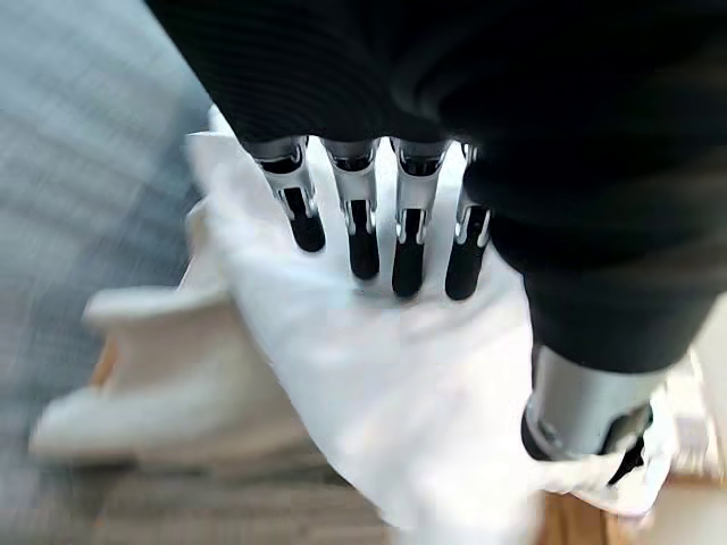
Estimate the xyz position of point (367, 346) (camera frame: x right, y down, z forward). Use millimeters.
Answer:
(-3, 35, 187)

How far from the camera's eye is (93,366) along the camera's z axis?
21.11 inches

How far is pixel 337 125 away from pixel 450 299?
0.12m

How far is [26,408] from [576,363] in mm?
672

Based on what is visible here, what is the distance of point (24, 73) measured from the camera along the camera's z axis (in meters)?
0.54

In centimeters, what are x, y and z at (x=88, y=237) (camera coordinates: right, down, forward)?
(-46.6, -7.4, 56.2)

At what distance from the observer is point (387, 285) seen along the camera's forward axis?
0.658ft

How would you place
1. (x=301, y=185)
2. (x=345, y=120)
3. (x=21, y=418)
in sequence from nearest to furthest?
(x=345, y=120) < (x=301, y=185) < (x=21, y=418)

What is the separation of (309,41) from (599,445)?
0.10m

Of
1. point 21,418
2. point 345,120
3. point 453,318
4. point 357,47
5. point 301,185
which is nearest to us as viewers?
point 357,47

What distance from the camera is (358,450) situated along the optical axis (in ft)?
0.56

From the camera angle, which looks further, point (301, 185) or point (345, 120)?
point (301, 185)

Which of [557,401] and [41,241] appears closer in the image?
[557,401]

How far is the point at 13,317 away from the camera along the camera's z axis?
0.48 metres

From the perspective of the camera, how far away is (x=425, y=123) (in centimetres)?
7.9

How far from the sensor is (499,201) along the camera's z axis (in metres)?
0.06

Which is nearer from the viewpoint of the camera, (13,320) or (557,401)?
(557,401)

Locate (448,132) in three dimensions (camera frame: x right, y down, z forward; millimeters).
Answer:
(14, -29, 66)

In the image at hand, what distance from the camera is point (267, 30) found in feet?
0.20

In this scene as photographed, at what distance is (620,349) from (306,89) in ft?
0.26

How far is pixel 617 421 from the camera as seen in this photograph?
69mm

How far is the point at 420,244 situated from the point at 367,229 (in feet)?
0.09

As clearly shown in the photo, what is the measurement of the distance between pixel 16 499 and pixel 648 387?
2.282 feet
